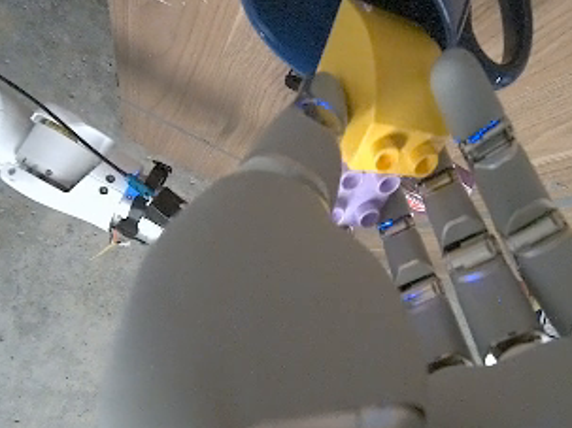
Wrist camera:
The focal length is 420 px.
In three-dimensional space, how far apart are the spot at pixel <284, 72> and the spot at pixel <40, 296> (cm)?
~66 centimeters
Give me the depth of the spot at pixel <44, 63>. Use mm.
~864 millimeters
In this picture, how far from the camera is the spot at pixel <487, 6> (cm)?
~25 centimeters
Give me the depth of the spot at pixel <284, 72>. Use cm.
~42 centimeters
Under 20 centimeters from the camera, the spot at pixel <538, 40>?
nope
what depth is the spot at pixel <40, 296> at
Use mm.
~828 millimeters
